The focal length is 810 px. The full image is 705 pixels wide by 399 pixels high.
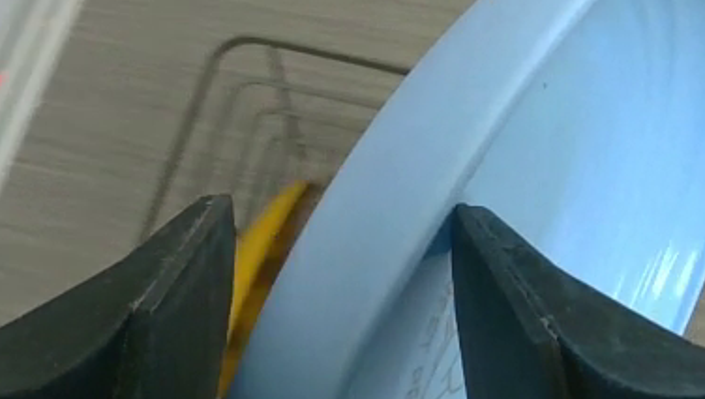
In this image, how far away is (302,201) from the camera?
0.381 meters

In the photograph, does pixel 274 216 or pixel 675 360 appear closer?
pixel 675 360

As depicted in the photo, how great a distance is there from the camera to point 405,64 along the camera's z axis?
1.785ft

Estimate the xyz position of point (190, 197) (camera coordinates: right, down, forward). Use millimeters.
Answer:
(-104, -2, 523)

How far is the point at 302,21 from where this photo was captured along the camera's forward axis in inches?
22.00

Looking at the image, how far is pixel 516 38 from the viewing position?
11.4 centimetres

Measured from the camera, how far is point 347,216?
10.7 centimetres

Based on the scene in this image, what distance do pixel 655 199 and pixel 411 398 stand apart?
97 mm

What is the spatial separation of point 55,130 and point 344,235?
0.485 m

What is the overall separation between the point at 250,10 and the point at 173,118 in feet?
0.314

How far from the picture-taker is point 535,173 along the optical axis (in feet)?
0.572

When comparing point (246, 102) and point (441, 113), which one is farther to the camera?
point (246, 102)

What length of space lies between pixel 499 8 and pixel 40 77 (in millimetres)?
505

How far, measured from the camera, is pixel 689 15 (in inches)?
7.09

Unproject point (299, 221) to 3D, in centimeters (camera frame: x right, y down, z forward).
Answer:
(-2.4, 1.0, 36.9)

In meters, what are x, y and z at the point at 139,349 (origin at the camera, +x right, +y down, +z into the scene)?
(-0.022, 0.016, 0.087)

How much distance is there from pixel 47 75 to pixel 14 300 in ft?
0.516

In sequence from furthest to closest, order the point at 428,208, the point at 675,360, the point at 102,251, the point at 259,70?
the point at 259,70 → the point at 102,251 → the point at 428,208 → the point at 675,360

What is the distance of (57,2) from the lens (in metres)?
0.578

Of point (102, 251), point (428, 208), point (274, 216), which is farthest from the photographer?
point (102, 251)

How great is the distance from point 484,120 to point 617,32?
76 millimetres

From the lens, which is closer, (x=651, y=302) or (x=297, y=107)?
(x=651, y=302)

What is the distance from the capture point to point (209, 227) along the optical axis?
5.01 inches
